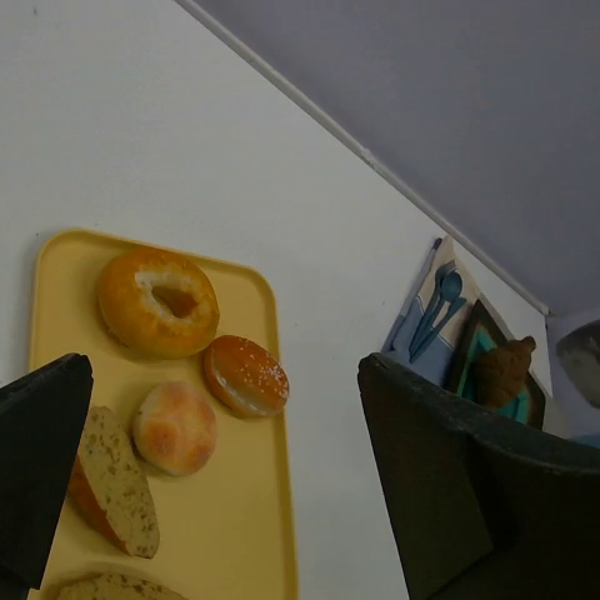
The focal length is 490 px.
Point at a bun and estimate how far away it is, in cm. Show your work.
Pixel: (244, 375)
Edges: (207, 348), (283, 405)
Size in pixels = √((283 - 207)² + (405 - 348)²) = 95 px
Actual size ≈ 7.8 cm
Distance from the camera = focal length × actual size / size in pixels = 490 × 7.8 / 95 = 40.2 cm
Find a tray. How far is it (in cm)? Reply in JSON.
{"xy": [228, 540], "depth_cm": 37.8}
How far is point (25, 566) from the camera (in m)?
0.106
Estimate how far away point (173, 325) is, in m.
0.352
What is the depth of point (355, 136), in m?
0.661
